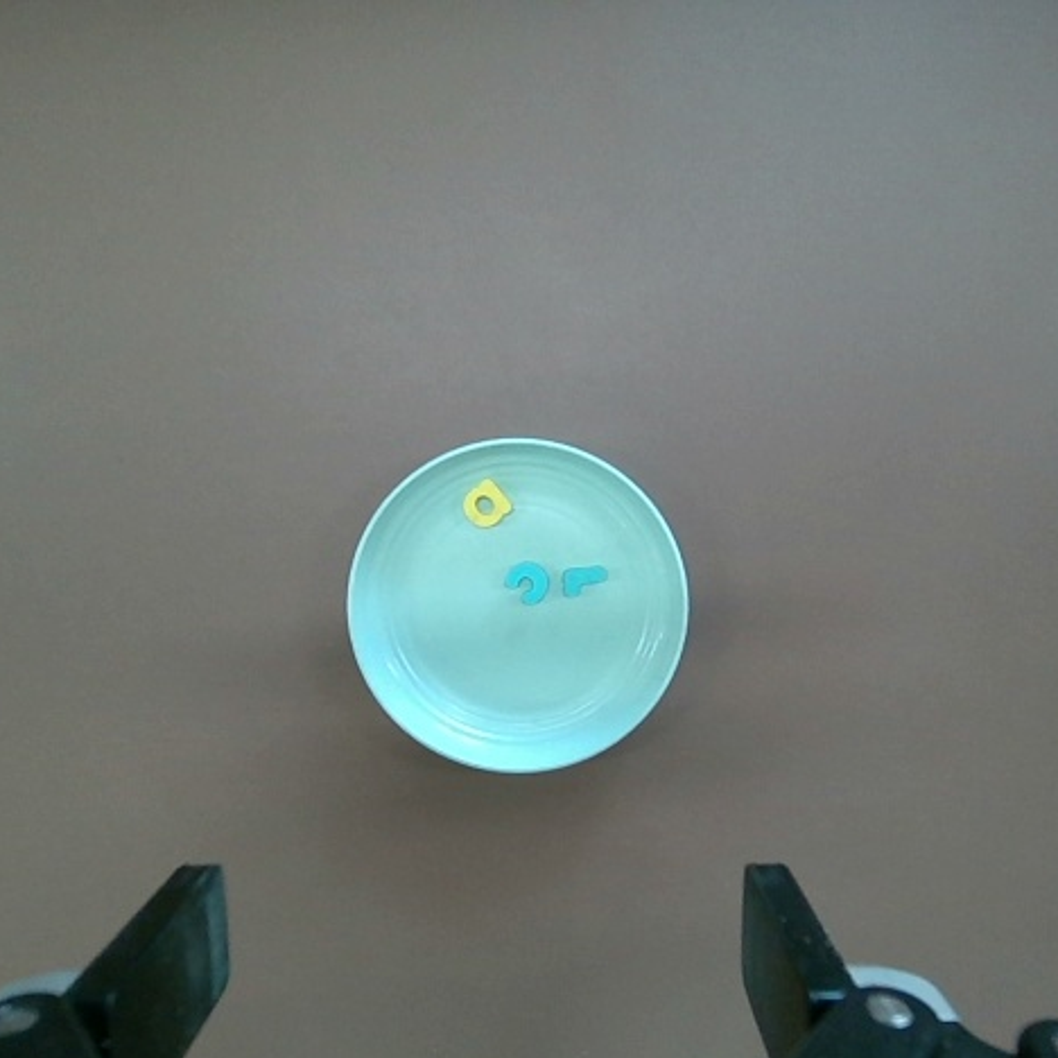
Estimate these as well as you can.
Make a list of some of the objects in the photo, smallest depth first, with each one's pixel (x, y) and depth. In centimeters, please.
- yellow letter: [484, 505], 51.6 cm
- blue plate: [516, 604], 52.8 cm

